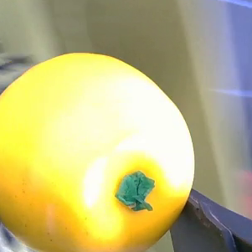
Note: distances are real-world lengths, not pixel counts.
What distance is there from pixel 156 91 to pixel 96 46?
0.113 meters

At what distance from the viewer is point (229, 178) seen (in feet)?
0.617

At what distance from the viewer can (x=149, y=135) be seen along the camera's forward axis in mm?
98

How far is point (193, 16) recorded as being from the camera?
16.0cm

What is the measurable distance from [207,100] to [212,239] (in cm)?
9.0

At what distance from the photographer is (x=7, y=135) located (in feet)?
0.311

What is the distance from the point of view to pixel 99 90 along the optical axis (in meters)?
0.097

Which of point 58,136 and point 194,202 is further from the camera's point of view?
point 194,202

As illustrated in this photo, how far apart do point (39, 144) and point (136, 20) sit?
0.360ft

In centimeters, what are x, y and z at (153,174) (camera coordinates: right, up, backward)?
(0.8, -1.4, -9.7)

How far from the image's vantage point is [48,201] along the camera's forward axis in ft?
0.289

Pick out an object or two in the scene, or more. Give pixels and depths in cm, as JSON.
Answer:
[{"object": "yellow ball", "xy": [88, 156], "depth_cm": 8.9}]

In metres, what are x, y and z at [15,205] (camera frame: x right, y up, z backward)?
(-0.033, -0.024, -0.094)

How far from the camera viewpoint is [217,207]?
0.353 ft

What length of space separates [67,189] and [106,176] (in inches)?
0.45

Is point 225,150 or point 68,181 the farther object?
point 225,150

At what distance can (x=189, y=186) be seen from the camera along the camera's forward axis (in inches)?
4.49
